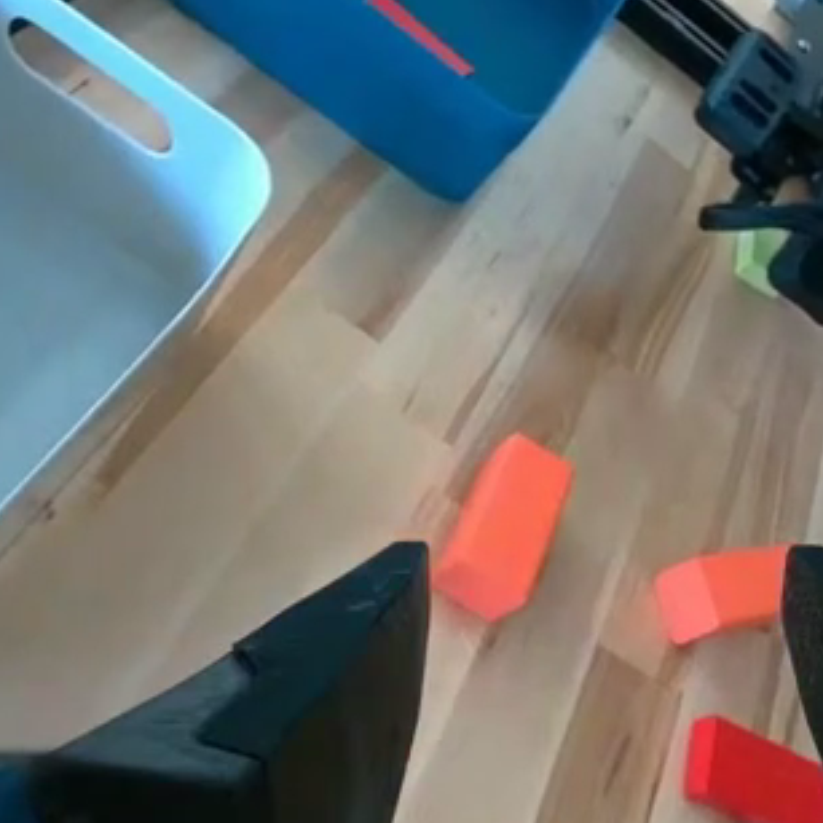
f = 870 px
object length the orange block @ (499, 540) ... 6.6 centimetres
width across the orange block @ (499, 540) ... 3.2 centimetres
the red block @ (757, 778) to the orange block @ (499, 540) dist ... 13.9 centimetres
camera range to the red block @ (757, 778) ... 33.4 centimetres
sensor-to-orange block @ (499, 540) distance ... 30.8 centimetres
